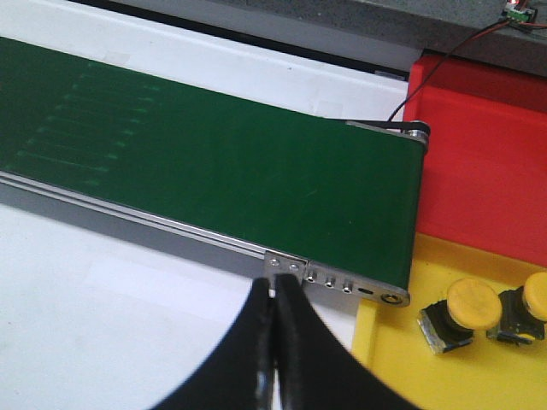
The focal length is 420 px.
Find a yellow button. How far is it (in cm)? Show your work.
Location: (473, 303)
Edges: (447, 303), (500, 303)
Size in the image = 500 - 447 = 53 px
Actual size ≈ 3.8 cm
Distance from the camera = focal length × actual size / size in the image = 420 × 3.8 / 53 = 30.1 cm
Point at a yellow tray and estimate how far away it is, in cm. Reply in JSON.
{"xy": [489, 373], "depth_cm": 35.1}
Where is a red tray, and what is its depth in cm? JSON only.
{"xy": [483, 200], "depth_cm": 44.2}
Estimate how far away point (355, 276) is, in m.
0.318
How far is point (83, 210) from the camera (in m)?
0.417
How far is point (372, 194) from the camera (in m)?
0.359
